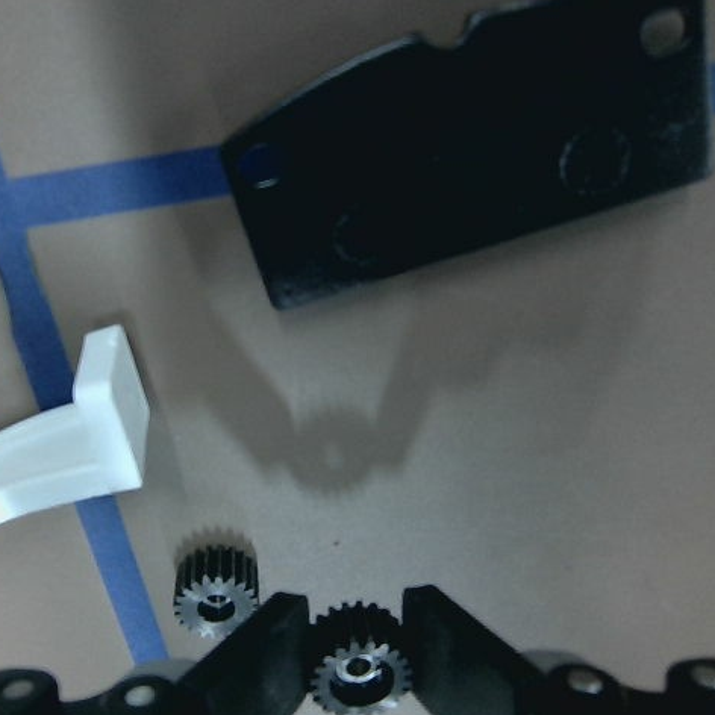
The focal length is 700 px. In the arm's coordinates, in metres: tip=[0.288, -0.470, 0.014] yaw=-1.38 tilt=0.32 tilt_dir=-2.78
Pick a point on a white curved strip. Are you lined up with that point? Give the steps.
White curved strip: at (73, 452)
Going straight down, the gripper lands at: (340, 543)
Error right in the picture ≈ -0.058 m
Error up in the picture ≈ 0.044 m
Picture right, in the arm's axes = (cos(yaw), sin(yaw)) = (cos(-1.38), sin(-1.38)) = (0.190, -0.982)
Picture up, in the arm's axes = (-sin(yaw), cos(yaw)) = (0.982, 0.190)
Move = error right × picture right + error up × picture up = -0.058 × (0.190, -0.982) + 0.044 × (0.982, 0.190) = (0.032, 0.065) m
Goal = tip + move = (0.288, -0.470) + (0.032, 0.065) = (0.320, -0.405) m
Length of the move = √(0.032² + 0.065²) = 0.072 m
Lined up (within 0.02 m)? 0.072 ≥ 0.02, so no
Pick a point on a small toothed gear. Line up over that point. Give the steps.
Small toothed gear: at (218, 591)
Going straight down, the gripper lands at: (340, 543)
Error right in the picture ≈ -0.032 m
Error up in the picture ≈ -0.003 m
Picture right, in the arm's axes = (cos(yaw), sin(yaw)) = (cos(-1.38), sin(-1.38)) = (0.190, -0.982)
Picture up, in the arm's axes = (-sin(yaw), cos(yaw)) = (0.982, 0.190)
Move = error right × picture right + error up × picture up = -0.032 × (0.190, -0.982) + (-0.003) × (0.982, 0.190) = (-0.009, 0.031) m
Goal = tip + move = (0.288, -0.470) + (-0.009, 0.031) = (0.279, -0.439) m
Length of the move = √((-0.009)² + 0.031²) = 0.032 m
Lined up before the move (within 0.02 m)? 0.032 ≥ 0.02, so no
